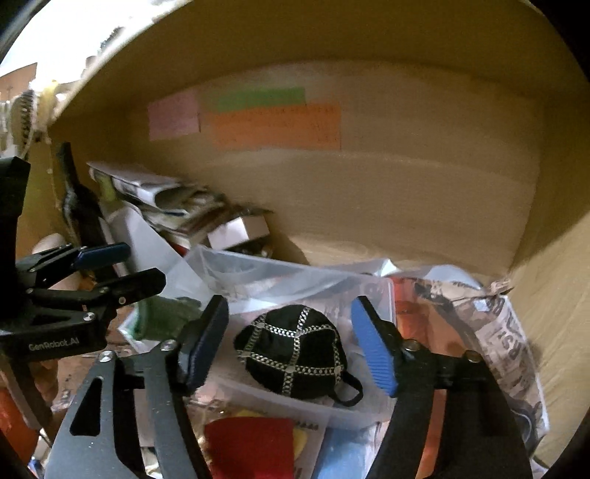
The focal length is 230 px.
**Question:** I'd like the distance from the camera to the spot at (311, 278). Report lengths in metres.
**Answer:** Roughly 0.29 metres

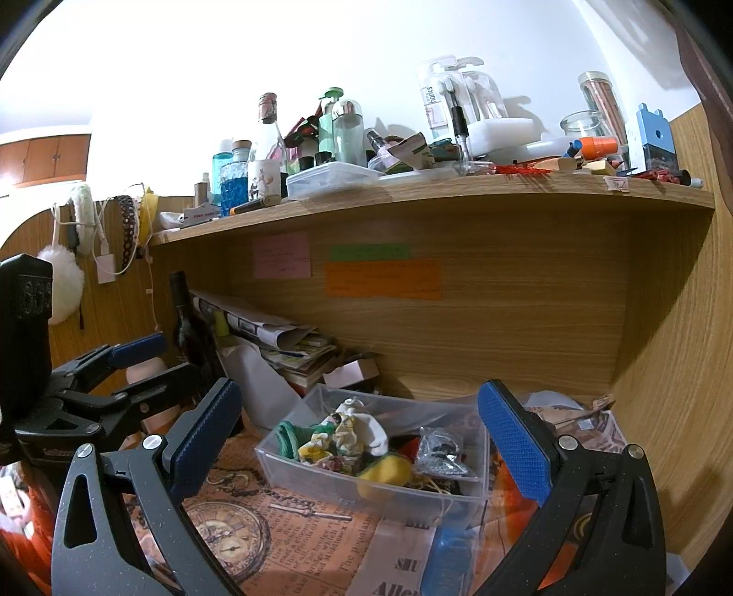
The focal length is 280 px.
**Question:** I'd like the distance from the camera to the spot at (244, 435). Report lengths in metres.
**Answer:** Roughly 0.41 metres

